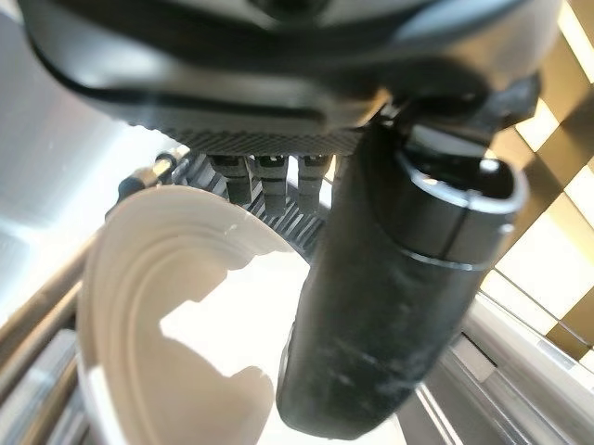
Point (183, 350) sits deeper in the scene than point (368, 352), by 6.4cm.
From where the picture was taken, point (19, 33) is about 24.1cm away.
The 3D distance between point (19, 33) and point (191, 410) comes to 34.9cm.
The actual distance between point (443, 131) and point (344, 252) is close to 3.1cm.
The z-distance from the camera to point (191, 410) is 11.6cm.
